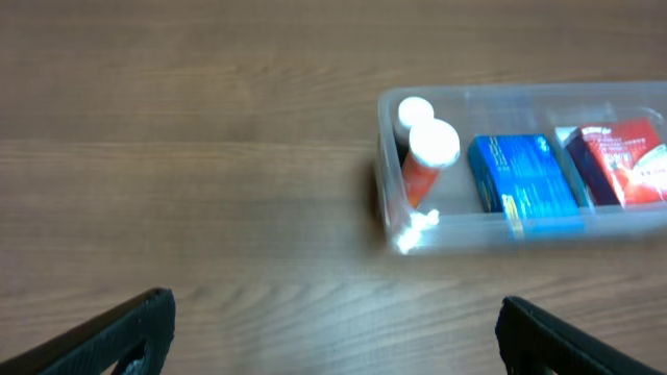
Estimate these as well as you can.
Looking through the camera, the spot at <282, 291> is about 312 mm away.
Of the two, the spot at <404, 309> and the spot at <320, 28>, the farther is the spot at <320, 28>.
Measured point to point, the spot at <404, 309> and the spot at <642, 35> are 583 mm apart.
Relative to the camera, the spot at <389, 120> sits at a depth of 286 mm.
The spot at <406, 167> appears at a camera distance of 258 mm.
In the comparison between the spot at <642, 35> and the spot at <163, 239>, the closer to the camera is the spot at <163, 239>.
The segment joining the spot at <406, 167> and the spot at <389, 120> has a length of 51 mm.
